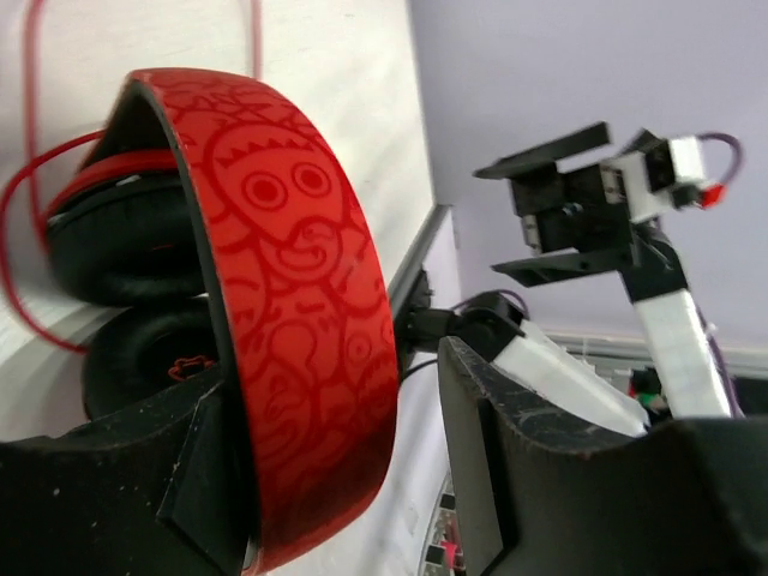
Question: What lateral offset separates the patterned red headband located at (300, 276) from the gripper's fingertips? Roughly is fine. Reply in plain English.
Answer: Best guess: 1 centimetre left.

